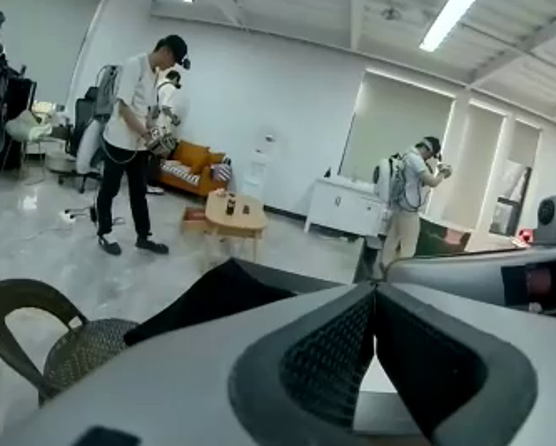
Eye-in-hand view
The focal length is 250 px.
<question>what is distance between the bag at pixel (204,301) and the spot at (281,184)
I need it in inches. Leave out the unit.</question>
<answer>138.5</answer>
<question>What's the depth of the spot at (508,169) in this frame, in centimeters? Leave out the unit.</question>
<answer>313.6</answer>
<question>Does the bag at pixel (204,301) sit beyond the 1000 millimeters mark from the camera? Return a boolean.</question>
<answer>False</answer>
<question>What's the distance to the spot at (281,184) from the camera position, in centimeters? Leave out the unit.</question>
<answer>398.0</answer>
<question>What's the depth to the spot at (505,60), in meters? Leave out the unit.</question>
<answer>1.755</answer>
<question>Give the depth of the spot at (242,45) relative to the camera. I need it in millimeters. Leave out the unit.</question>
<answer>3620</answer>
